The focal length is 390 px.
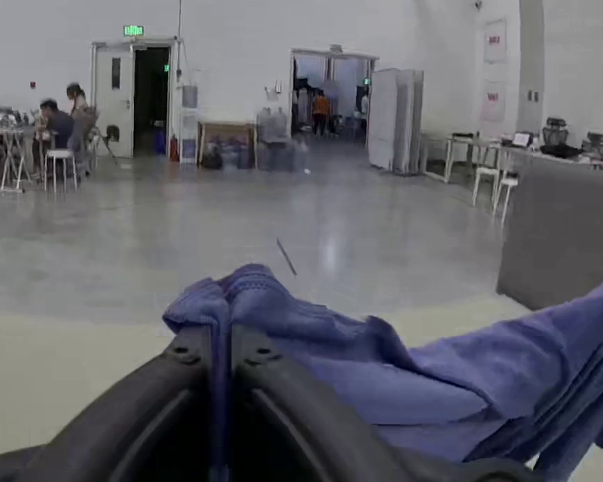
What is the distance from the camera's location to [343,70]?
752.5 centimetres

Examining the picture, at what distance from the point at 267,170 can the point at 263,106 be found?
132.3 cm

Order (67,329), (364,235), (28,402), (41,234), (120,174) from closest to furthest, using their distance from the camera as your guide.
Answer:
(28,402), (67,329), (41,234), (364,235), (120,174)

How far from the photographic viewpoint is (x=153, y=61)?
6038 millimetres

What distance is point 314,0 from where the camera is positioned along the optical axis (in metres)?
6.272

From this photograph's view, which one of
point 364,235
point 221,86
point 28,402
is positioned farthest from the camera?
point 221,86

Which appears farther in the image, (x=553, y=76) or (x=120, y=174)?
(x=553, y=76)

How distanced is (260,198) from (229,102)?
9.022 feet

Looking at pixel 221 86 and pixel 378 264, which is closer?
pixel 378 264

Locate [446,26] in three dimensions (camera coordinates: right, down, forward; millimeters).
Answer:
(3269, -4287, 7179)

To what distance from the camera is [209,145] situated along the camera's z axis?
6.157 m

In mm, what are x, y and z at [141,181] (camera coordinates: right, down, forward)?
(-2142, -768, 4916)

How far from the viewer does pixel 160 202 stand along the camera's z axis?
13.344ft

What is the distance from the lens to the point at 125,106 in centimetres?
599.2

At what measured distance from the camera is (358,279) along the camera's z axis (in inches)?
106.68

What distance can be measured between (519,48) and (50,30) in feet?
28.790

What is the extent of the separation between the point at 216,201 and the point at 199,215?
553mm

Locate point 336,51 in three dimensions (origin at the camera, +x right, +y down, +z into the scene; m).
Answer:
(0.755, -3.463, 6.735)

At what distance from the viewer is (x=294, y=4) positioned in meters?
6.199

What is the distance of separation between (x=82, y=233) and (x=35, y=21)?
4.976 metres

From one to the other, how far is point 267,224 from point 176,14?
452.9 cm

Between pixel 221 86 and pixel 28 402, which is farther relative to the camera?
pixel 221 86

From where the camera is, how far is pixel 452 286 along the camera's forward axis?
8.834ft
